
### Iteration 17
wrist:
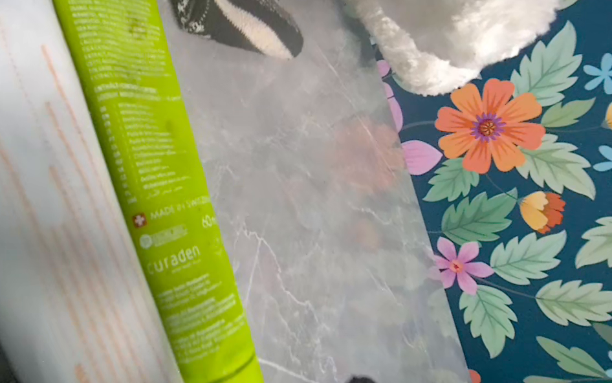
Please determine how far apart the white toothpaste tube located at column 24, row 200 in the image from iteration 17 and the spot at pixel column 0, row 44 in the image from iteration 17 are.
3.5cm.

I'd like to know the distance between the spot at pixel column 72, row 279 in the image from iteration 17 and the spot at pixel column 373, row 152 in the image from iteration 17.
31.2cm.


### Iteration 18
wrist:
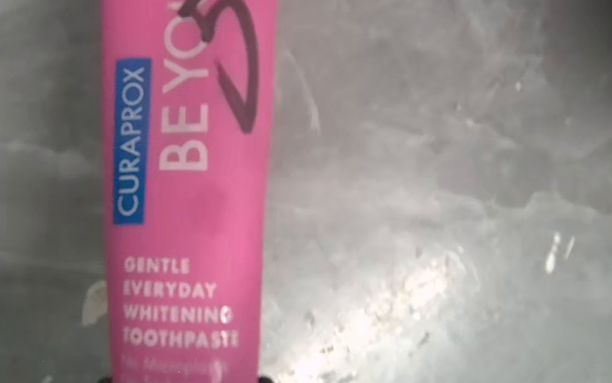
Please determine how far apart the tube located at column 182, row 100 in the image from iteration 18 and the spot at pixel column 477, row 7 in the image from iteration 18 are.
12.7cm.

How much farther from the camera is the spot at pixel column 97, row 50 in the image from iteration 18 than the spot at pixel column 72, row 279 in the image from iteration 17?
4.1cm.

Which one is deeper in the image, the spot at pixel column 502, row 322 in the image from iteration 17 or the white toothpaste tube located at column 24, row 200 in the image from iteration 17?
The spot at pixel column 502, row 322 in the image from iteration 17.

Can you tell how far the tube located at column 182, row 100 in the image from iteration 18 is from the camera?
7.8cm.

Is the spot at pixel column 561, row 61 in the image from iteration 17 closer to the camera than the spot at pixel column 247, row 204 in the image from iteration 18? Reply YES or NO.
NO.

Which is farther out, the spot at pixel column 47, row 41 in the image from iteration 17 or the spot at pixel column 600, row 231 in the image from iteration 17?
The spot at pixel column 600, row 231 in the image from iteration 17.

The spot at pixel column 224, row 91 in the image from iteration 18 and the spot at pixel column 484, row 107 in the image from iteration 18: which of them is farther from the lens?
The spot at pixel column 484, row 107 in the image from iteration 18.

